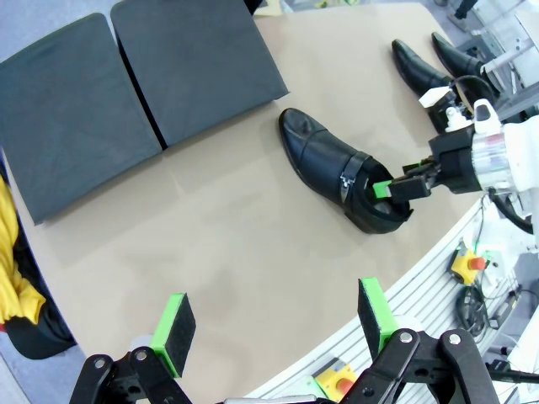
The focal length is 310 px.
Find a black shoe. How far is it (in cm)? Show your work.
Position in the image: (338, 172)
Edges: (279, 120), (402, 222)
Apparent size = √((402 − 279)² + (222 − 120)²) = 160 px
Real size ≈ 26.2 cm
Depth = focal length × real size / apparent size = 310 × 26.2 / 160 = 50.8 cm
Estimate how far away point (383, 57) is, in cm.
64.3
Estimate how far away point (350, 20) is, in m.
0.64
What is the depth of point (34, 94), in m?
0.31
